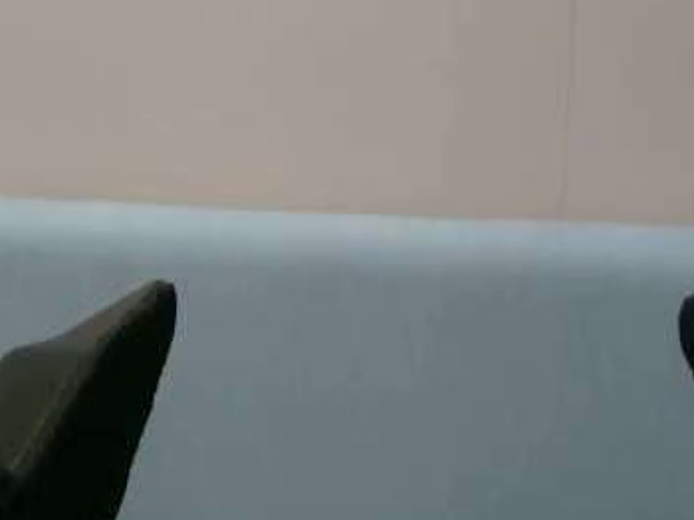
Which would the camera see as farther away: the spot at pixel (6, 318) or the spot at pixel (526, 320)?
the spot at pixel (6, 318)
the depth at the spot at pixel (199, 302)? In cm, please.
around 43.0 cm
What's the camera depth reading for the spot at pixel (211, 306)? In cm, please.
around 42.9 cm
Report the depth value at the spot at pixel (490, 362). In cm, please.
around 40.9 cm
distance camera the spot at pixel (205, 310)
In cm, please.
around 42.9 cm
Give me the depth of the spot at pixel (451, 255). In cm, please.
around 40.6 cm
